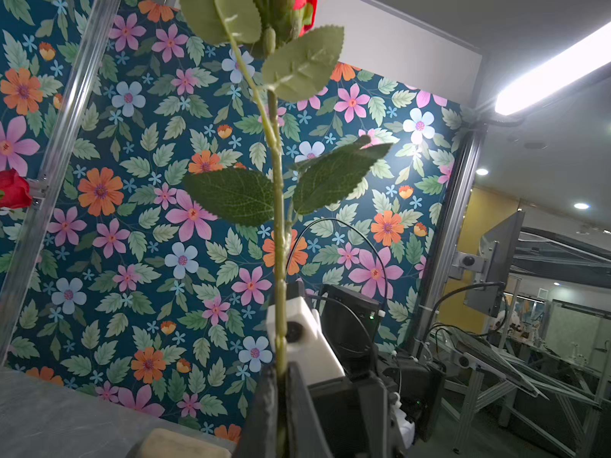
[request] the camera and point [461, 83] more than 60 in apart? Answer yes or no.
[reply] no
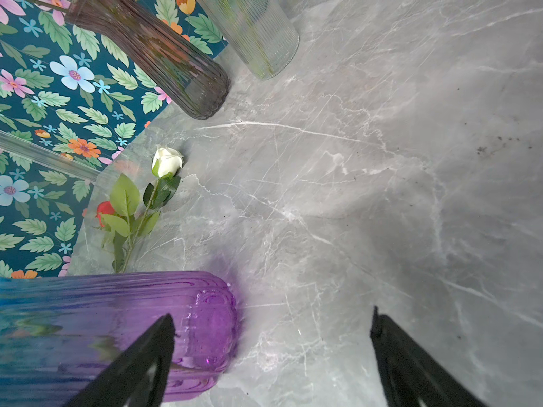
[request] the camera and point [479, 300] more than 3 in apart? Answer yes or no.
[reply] yes
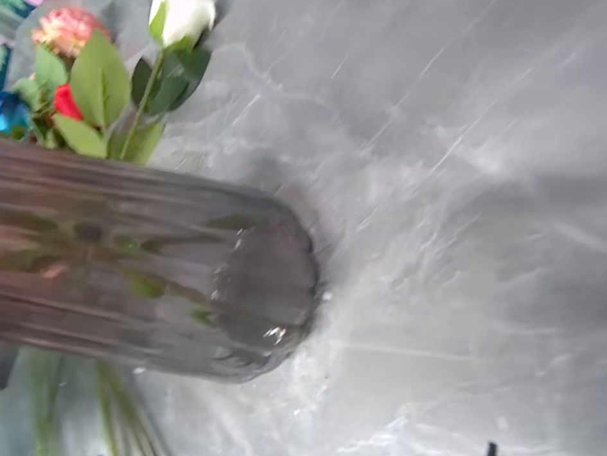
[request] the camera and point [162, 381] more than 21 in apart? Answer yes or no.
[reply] no
